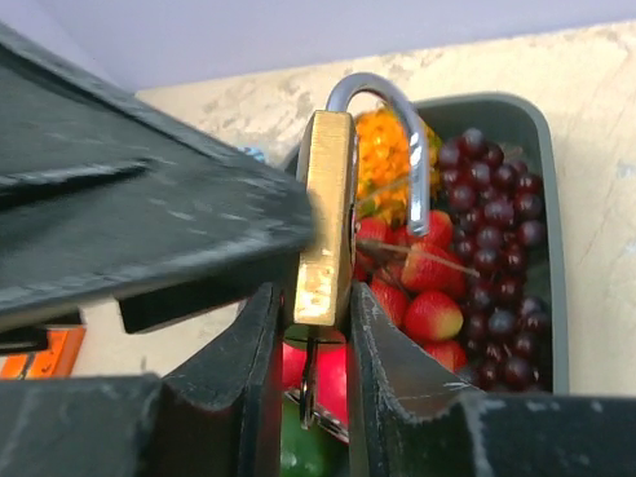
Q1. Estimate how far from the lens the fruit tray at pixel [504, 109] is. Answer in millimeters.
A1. approx. 427 millimeters

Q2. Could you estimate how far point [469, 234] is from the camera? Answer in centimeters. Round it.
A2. approx. 39 centimeters

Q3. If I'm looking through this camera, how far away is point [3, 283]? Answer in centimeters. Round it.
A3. approx. 10 centimeters

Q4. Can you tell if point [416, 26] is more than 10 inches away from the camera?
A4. yes

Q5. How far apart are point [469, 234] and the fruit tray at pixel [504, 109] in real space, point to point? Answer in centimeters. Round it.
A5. approx. 12 centimeters

